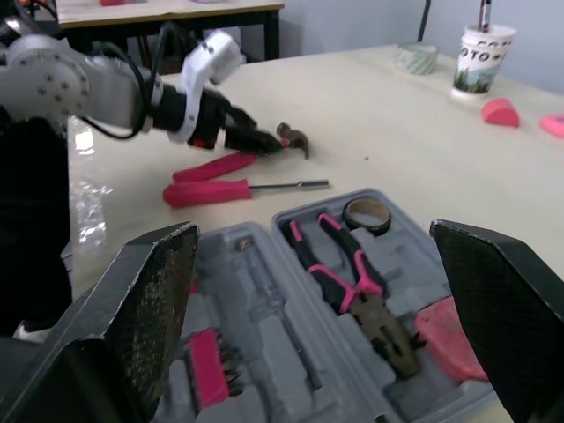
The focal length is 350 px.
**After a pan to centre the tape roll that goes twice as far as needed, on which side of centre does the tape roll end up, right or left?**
Left.

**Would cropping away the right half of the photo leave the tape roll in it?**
No.

